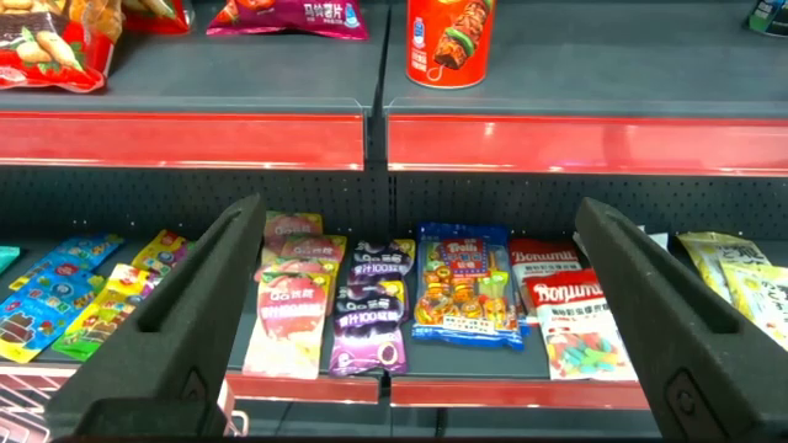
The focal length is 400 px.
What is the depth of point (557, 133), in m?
0.276
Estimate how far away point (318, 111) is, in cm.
28.3
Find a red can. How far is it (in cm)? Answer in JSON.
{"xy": [450, 23], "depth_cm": 28.3}
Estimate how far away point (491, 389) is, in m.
0.561
